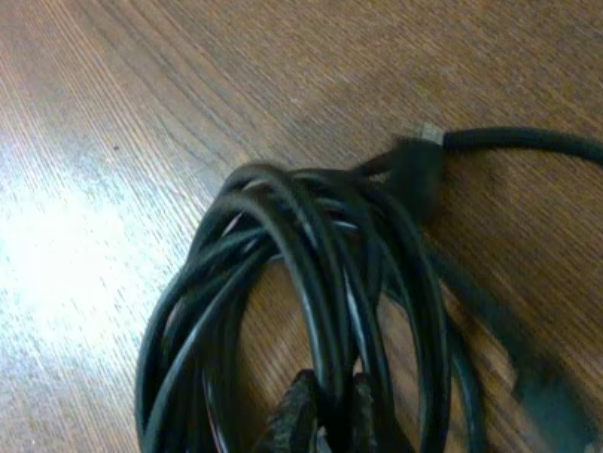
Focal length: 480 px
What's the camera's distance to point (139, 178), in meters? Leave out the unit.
0.217
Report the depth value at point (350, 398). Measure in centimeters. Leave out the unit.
8.2
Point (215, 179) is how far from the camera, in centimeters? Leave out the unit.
19.8
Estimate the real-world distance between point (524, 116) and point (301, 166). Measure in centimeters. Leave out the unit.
7.9
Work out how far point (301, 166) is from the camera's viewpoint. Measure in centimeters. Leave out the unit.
18.1
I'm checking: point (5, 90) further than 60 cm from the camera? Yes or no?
no
